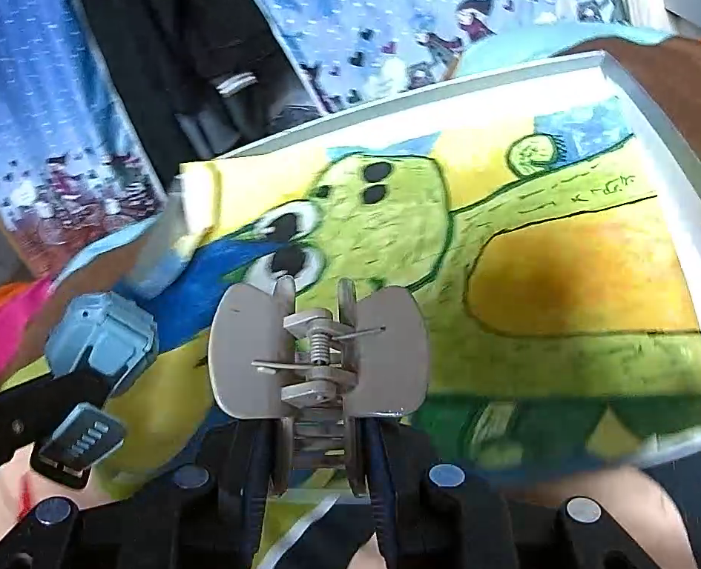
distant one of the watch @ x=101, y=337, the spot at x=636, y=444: watch @ x=101, y=337
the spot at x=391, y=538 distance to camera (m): 0.068
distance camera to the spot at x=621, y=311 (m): 0.180
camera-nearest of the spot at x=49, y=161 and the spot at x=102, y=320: spot at x=102, y=320
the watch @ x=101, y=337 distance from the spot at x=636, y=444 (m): 0.216
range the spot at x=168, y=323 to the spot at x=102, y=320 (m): 0.129
